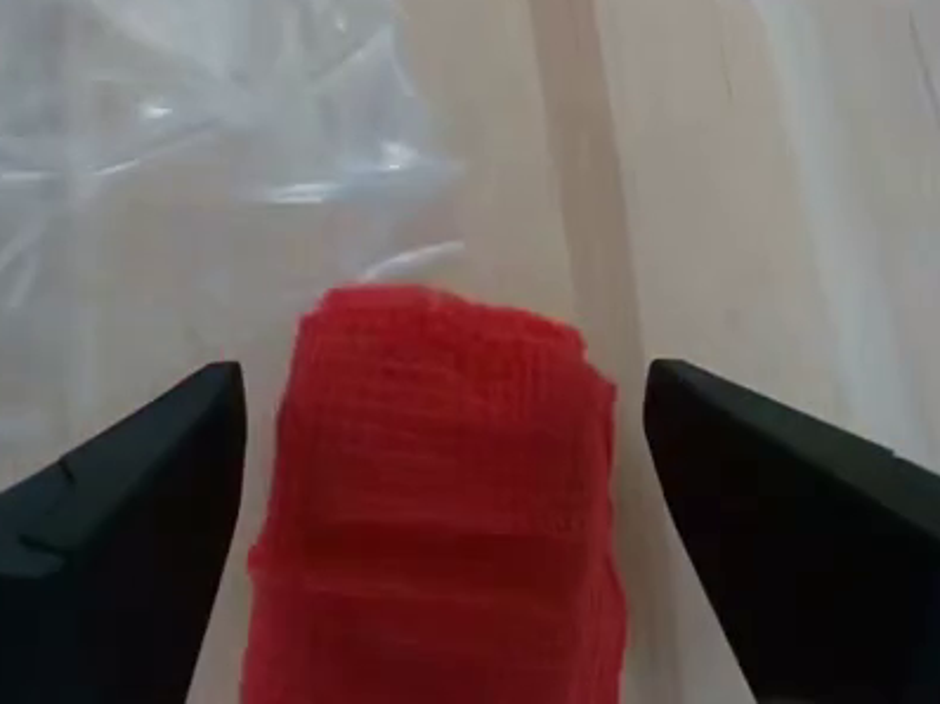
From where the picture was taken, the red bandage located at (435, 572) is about 10cm away.
